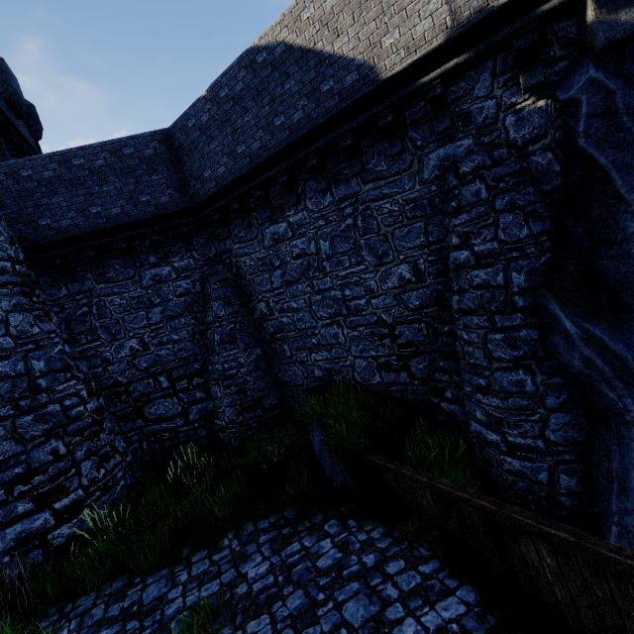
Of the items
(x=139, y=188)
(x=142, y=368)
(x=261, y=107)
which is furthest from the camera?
(x=142, y=368)

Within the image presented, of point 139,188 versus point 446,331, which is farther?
point 139,188

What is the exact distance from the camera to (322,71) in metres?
6.97

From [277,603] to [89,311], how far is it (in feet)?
33.5

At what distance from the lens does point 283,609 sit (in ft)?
15.1

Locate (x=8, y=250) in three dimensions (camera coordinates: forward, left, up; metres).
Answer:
(8.38, 8.16, 1.77)

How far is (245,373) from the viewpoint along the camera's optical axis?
33.8ft

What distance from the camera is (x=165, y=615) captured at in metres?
5.17

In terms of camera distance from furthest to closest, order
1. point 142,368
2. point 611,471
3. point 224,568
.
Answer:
point 142,368, point 224,568, point 611,471

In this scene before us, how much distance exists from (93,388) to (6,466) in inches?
96.2

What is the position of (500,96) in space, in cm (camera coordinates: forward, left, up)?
(580, -336, 403)

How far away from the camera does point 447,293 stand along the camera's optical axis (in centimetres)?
707

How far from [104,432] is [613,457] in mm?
11408

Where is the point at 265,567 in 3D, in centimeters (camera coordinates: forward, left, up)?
(552, 89, -435)

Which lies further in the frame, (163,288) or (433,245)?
(163,288)

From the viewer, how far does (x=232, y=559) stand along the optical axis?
5.94 metres

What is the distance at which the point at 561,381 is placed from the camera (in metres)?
5.20

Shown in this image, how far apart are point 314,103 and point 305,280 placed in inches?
171

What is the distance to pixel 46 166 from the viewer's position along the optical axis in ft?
31.8

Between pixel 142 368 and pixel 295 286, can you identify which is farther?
pixel 142 368

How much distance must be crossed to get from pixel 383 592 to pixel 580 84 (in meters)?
8.01

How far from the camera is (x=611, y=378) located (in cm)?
448

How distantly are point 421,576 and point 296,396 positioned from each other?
666 cm
